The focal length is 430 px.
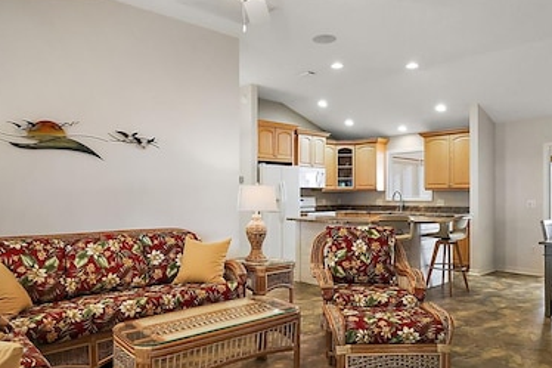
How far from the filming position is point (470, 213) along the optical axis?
6.37 m

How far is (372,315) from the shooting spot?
2.70 m

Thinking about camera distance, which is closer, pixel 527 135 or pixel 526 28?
pixel 526 28

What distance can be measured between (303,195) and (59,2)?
5.01 meters

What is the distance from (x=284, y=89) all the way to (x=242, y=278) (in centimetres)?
363

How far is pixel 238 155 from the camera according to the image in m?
4.67

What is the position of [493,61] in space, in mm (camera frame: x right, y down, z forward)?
(2612, -1463, 5078)

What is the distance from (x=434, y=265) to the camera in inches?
220

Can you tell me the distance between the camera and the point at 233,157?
15.2ft

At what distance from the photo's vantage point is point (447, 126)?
697cm

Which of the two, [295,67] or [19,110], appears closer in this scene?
[19,110]

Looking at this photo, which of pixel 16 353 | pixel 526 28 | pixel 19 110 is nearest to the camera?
pixel 16 353

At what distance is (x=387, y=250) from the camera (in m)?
3.47

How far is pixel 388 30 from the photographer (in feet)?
13.9

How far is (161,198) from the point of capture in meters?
4.10

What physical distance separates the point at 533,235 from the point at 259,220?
14.6 ft

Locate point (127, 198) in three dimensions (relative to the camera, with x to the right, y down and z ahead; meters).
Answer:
(-1.30, 0.13, 3.90)

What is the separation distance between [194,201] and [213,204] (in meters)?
0.22

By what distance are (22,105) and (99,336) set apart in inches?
73.0

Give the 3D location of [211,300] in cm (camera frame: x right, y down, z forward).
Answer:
(-49, 90, 336)

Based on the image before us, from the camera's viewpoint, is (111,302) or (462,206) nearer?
(111,302)

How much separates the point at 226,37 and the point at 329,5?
1.30m

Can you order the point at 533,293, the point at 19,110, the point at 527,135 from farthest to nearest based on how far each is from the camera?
the point at 527,135 > the point at 533,293 > the point at 19,110
